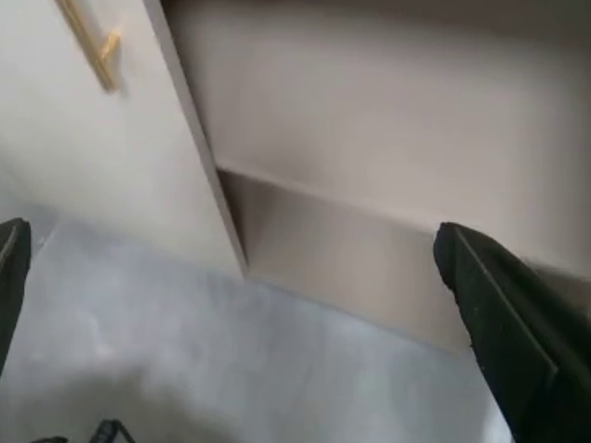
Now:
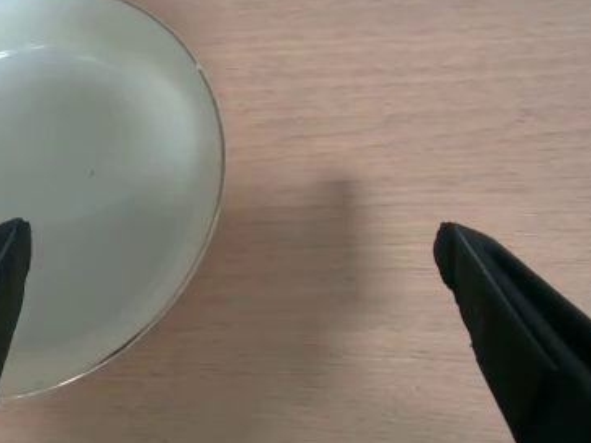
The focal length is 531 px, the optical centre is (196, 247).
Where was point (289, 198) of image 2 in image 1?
out of view
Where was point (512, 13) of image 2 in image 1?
out of view
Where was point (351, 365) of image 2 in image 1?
out of view
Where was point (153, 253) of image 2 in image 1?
out of view
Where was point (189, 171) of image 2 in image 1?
out of view
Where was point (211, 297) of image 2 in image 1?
out of view
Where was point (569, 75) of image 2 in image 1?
out of view
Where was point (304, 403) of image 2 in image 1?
out of view
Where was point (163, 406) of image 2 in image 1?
out of view
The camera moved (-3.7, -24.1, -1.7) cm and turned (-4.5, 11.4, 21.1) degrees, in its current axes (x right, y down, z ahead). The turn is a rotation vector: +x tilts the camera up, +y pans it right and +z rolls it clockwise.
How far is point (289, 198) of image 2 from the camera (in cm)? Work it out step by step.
Match in image 1: out of view, so can't triangulate
Depth ~ 18.9 cm
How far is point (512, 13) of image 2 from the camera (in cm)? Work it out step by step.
Match in image 1: out of view, so can't triangulate
Depth ~ 20.3 cm
